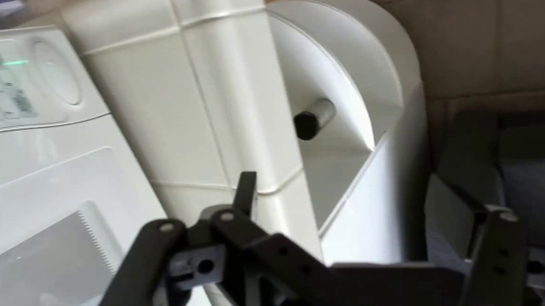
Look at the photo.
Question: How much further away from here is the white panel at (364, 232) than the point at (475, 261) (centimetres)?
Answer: 45.2 cm.

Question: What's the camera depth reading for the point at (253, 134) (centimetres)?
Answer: 30.3 cm.

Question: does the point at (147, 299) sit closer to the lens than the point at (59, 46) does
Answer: Yes.

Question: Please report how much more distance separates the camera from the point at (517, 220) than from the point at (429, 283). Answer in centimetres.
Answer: 2.5 cm.

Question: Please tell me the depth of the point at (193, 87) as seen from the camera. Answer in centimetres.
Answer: 31.6 cm.

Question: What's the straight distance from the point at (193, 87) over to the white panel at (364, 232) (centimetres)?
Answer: 36.1 cm.

